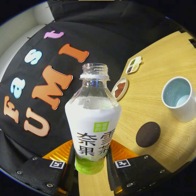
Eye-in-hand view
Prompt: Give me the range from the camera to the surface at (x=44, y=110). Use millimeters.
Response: Roughly 615 millimeters from the viewpoint.

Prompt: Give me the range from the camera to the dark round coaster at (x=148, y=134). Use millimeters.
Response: About 213 millimeters.

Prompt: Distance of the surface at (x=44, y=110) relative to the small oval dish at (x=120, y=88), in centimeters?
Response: 60.7 centimeters or so.

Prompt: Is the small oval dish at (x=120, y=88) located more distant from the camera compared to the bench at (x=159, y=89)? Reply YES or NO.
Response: YES

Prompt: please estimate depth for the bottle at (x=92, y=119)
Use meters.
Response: Close to 0.068 meters.

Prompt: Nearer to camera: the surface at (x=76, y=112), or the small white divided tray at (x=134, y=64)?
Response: The nearer one is the surface at (x=76, y=112).

